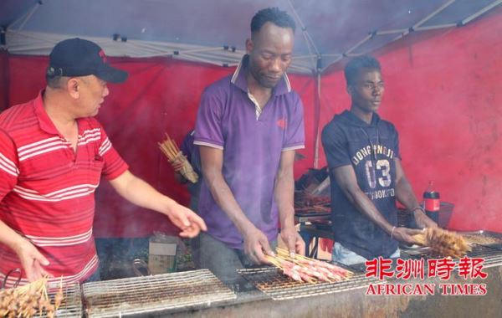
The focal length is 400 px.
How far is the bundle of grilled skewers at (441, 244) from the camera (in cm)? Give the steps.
Edges: (412, 235), (470, 250)
Physical span ≈ 37.2 cm
Span in the image = √((470 - 412)² + (250 - 235)²) = 60 px
Depth = focal length · physical span / span in the image = 400 · 37.2 / 60 = 248.0 cm
